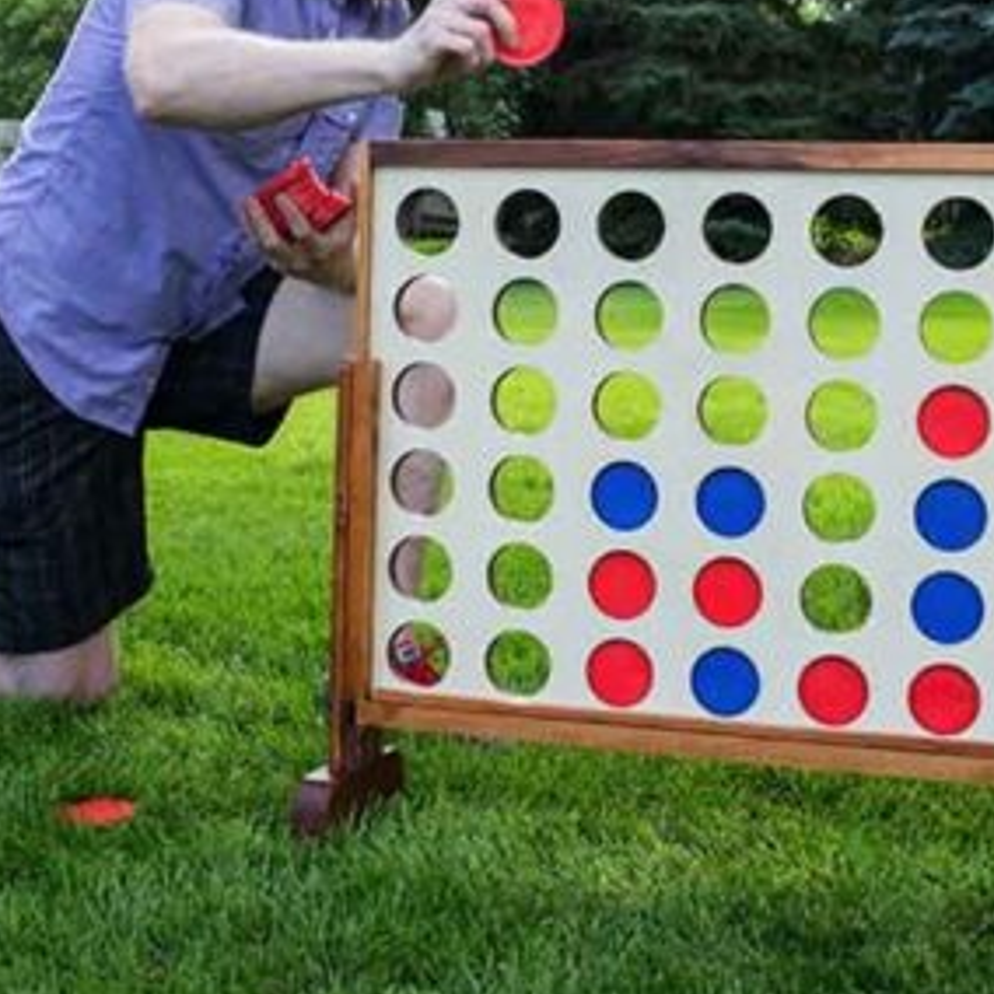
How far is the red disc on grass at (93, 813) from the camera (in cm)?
263.3
